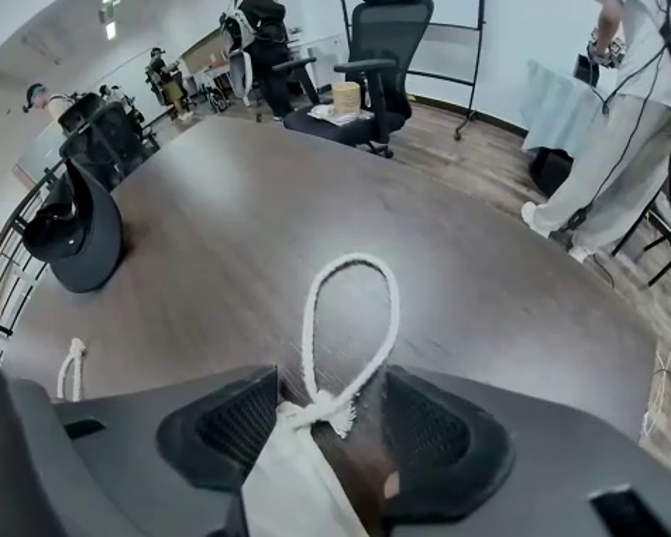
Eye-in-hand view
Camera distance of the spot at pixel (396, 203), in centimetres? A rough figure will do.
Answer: Maybe 16 cm.
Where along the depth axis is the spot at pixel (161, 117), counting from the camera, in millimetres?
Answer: It's about 3986 mm away.
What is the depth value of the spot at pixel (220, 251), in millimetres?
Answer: 165 mm from the camera.
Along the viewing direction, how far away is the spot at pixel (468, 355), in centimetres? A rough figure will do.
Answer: It's 10 cm away.
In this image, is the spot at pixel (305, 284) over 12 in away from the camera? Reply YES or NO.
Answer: NO
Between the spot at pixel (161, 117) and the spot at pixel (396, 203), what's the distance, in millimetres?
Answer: About 7310 mm, straight-line.
